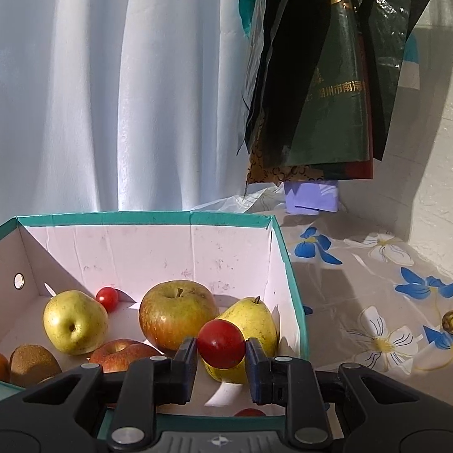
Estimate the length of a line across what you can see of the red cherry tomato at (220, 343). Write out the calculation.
Physical size ≈ 2.4 cm
Opposite edges: (209, 321), (232, 367)
Size in pixels = √((232 - 209)² + (367 - 321)²) = 51 px
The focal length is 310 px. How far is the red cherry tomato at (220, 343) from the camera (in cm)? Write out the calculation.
Depth = focal length × physical size / size in pixels = 310 × 2.4 / 51 = 14.6 cm
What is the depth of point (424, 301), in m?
0.333
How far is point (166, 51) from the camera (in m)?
0.392
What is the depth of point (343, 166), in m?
0.337
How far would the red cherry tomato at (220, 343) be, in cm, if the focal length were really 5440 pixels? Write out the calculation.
Depth = focal length × physical size / size in pixels = 5440 × 2.4 / 51 = 256.0 cm
